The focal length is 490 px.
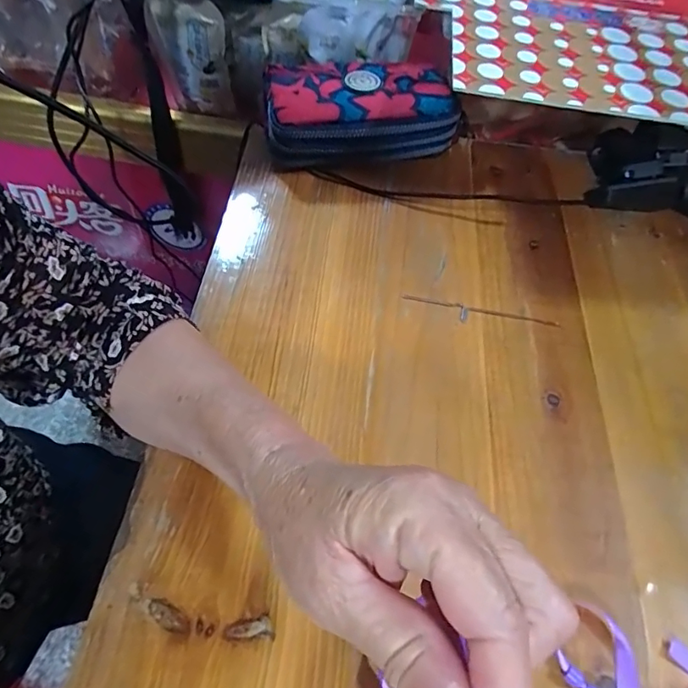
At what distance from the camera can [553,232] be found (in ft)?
1.458

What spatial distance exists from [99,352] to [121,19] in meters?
0.428

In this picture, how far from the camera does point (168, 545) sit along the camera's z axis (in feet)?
0.946

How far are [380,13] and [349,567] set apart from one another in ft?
1.686

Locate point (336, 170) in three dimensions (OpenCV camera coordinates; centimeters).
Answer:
(-0.7, -16.2, 45.7)

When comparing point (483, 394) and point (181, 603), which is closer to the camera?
point (181, 603)

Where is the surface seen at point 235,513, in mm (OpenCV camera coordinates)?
(-65, 102, 294)

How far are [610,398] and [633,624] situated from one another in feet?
0.471

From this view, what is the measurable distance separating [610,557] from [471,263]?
0.239m

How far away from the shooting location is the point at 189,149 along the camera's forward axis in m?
0.560

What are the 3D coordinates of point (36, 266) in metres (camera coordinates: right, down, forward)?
(-0.165, -0.042, 0.263)

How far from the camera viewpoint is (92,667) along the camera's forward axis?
25.4 cm

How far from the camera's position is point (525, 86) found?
38.4cm

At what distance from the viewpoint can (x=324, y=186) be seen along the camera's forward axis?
45.6 centimetres

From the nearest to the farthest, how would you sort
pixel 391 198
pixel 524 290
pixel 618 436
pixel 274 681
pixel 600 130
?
pixel 274 681 < pixel 618 436 < pixel 524 290 < pixel 391 198 < pixel 600 130

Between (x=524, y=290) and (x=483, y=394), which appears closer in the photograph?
(x=483, y=394)

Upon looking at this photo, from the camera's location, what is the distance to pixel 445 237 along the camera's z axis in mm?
433

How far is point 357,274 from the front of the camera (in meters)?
0.397

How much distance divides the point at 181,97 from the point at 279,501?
54.9 cm

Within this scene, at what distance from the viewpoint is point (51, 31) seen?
1.728 feet

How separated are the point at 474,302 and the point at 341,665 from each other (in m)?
0.264

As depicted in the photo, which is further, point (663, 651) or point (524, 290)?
point (524, 290)

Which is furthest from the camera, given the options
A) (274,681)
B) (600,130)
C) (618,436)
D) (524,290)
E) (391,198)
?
(600,130)
